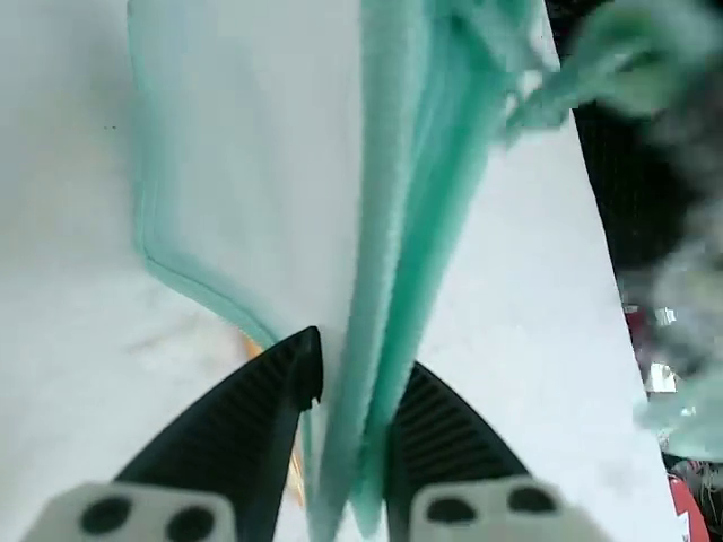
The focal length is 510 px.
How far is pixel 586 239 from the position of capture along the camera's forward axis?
0.422m

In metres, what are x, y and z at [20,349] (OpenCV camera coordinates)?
(-0.148, 0.033, 0.215)

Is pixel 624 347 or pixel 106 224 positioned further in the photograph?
pixel 624 347

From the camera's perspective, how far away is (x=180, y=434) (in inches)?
3.62

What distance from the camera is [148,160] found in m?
0.250

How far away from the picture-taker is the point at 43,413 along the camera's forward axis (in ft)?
0.710

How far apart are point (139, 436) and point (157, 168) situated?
0.419 ft

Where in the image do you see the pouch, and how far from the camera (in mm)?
(250,169), 254 mm

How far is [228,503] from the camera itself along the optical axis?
0.251ft

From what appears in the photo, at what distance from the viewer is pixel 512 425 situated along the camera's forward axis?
356 millimetres

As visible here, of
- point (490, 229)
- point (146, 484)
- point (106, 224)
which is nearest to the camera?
point (146, 484)

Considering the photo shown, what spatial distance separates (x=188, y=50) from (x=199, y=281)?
0.114m

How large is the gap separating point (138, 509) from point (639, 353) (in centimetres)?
45.8

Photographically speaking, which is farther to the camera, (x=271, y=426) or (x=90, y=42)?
(x=90, y=42)

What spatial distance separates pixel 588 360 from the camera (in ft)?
1.332

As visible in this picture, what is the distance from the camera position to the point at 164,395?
242mm

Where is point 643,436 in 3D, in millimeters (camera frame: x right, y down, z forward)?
(229, 140, 432)
